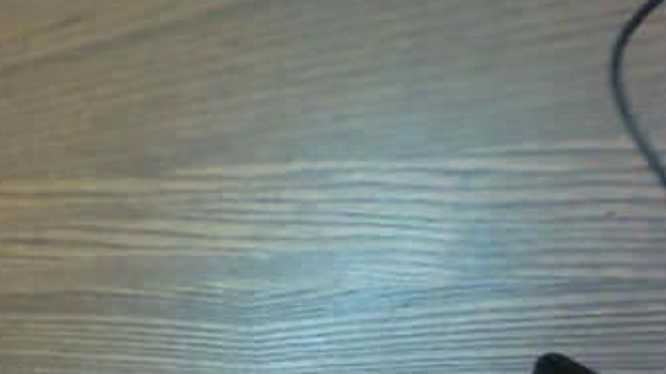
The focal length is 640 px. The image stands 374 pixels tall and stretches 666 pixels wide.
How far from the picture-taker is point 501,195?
360 millimetres

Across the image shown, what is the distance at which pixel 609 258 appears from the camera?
13.65 inches

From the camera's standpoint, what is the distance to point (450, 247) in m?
0.355

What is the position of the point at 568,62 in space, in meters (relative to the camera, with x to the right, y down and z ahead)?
(0.127, -0.070, 0.375)

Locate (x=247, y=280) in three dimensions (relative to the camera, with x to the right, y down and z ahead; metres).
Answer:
(-0.049, 0.052, 0.360)

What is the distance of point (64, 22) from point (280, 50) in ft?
0.521

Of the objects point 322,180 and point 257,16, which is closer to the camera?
point 322,180

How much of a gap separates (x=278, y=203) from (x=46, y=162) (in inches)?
6.20

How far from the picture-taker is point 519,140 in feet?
1.202

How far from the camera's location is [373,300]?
13.83 inches

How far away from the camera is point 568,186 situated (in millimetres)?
358

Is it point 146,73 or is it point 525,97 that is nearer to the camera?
point 525,97

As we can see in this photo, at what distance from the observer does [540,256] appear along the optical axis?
0.350m

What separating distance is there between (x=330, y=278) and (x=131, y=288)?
0.380 ft

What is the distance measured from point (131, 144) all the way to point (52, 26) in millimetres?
115

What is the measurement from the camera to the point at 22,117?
1.315ft

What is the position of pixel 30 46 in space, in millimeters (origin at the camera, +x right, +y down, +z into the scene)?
(-212, -99, 415)

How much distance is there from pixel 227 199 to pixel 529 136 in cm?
16.9

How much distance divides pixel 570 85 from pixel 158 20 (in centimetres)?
25.2

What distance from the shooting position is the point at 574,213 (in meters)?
0.354

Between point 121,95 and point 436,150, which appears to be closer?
point 436,150
